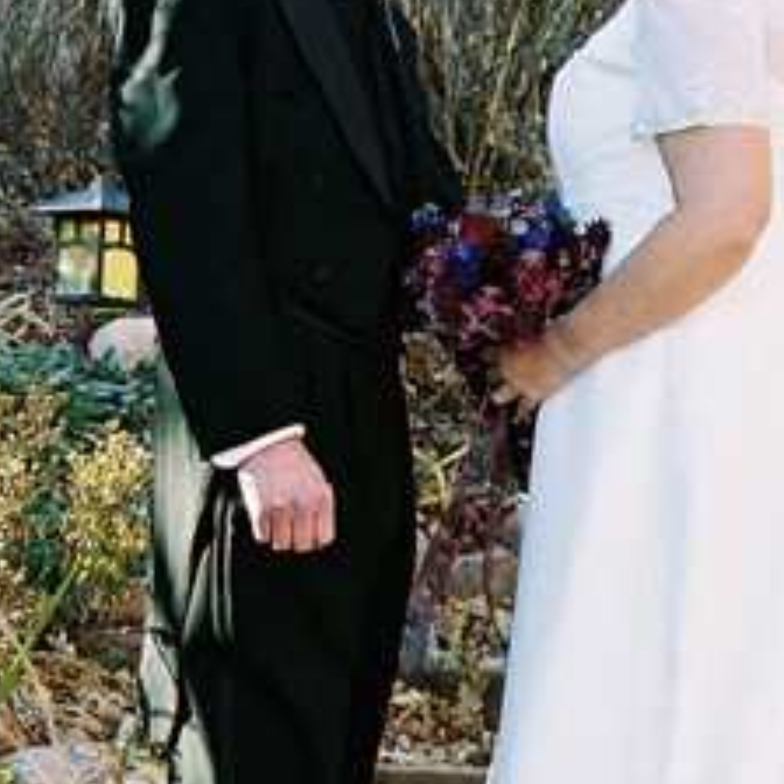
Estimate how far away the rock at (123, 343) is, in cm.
665.6
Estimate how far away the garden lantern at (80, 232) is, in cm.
475.8
